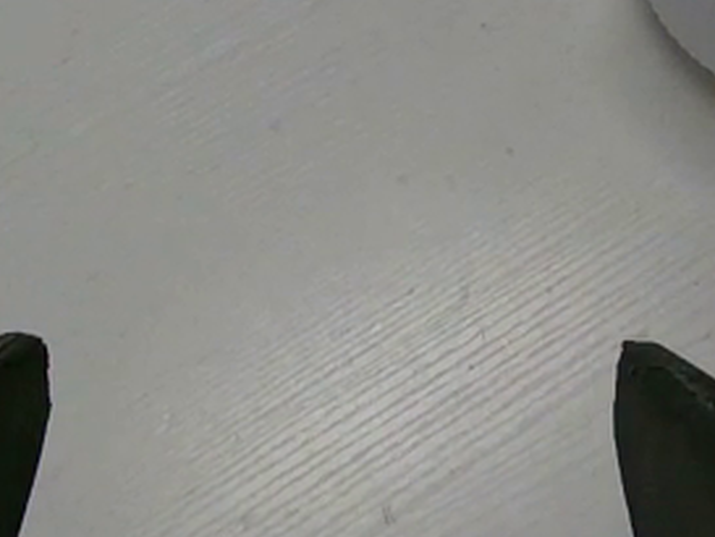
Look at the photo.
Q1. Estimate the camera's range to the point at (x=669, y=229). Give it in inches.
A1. It's roughly 14.3 inches from the lens.

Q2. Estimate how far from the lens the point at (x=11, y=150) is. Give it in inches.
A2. 16.1 inches from the camera.

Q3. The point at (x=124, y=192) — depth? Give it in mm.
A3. The camera is 396 millimetres from the point at (x=124, y=192).

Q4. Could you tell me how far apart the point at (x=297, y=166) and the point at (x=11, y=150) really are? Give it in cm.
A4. Looks like 11.6 centimetres.

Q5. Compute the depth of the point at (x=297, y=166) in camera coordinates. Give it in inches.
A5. It's roughly 15.4 inches from the lens.

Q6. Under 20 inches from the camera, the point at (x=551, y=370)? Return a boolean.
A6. true

